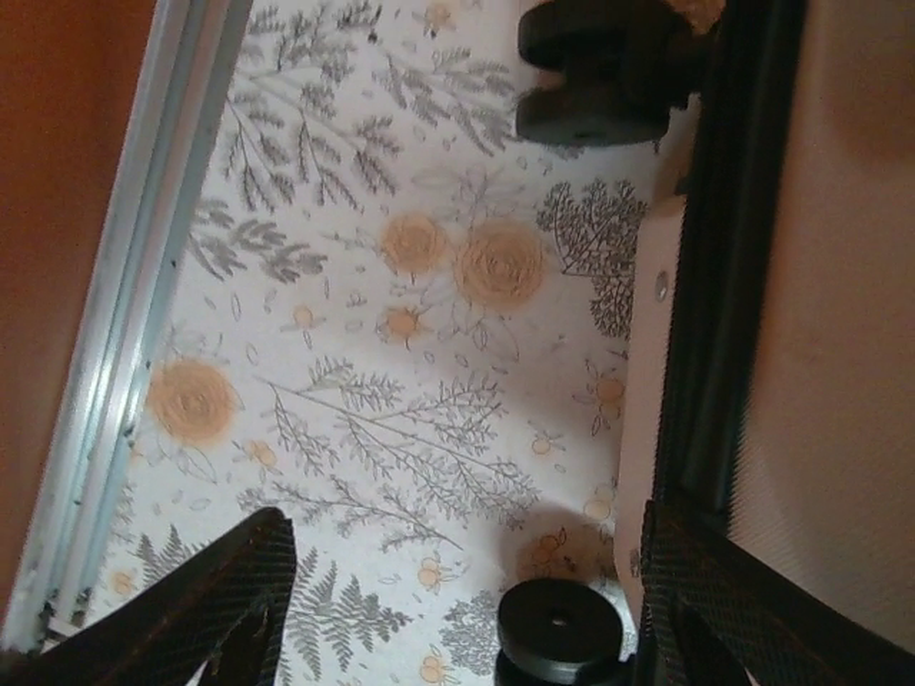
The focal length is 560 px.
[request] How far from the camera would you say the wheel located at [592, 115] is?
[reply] About 0.206 metres
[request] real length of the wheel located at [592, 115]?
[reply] About 0.057 metres
